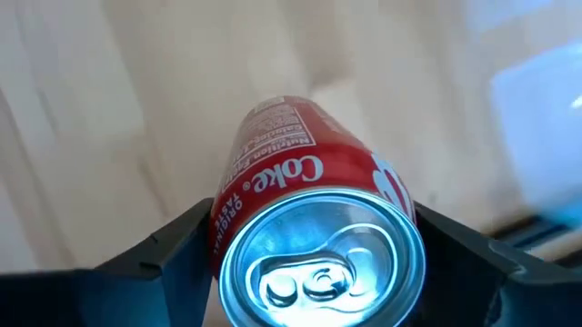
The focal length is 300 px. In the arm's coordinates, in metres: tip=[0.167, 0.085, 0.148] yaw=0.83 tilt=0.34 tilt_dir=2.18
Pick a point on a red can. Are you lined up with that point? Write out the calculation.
Red can: at (318, 245)
Where the gripper would land: (319, 214)
Error right in the picture ≈ -0.006 m
Error up in the picture ≈ -0.002 m
Picture right, in the arm's axes = (cos(yaw), sin(yaw)) = (cos(0.83), sin(0.83)) = (0.675, 0.738)
Picture up, in the arm's axes = (-sin(yaw), cos(yaw)) = (-0.738, 0.675)
Move = error right * picture right + error up * picture up = -0.006 * (0.675, 0.738) + (-0.002) * (-0.738, 0.675) = (-0.003, -0.006) m
Goal = tip + move = (0.167, 0.085) + (-0.003, -0.006) = (0.164, 0.079) m
Length of the move = sqrt((-0.003)^2 + (-0.006)^2) = 0.007 m
Lined up (within 0.02 m)? 0.007 < 0.02, so yes
